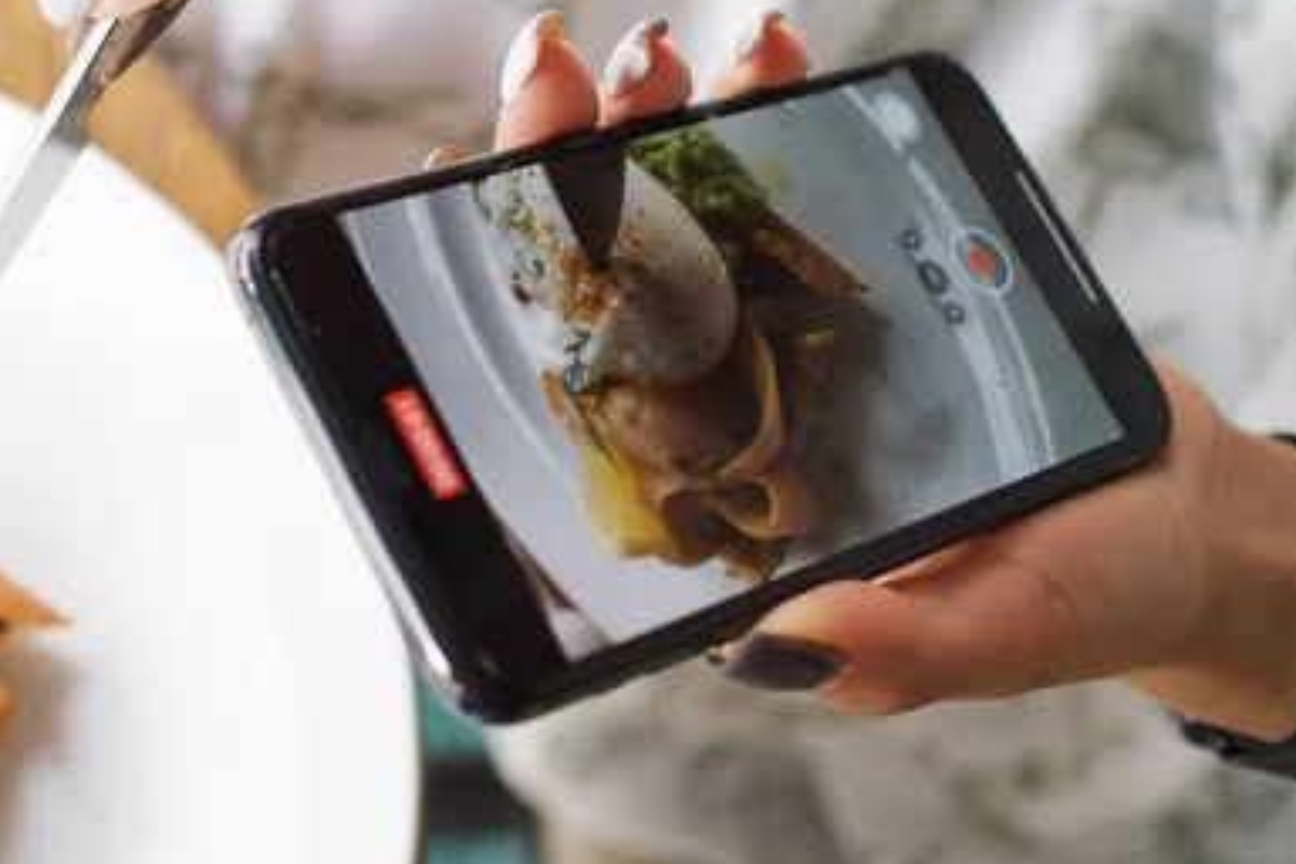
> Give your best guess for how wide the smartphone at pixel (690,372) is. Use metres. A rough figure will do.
Roughly 0.08 m
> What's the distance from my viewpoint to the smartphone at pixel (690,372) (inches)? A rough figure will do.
Roughly 18 in
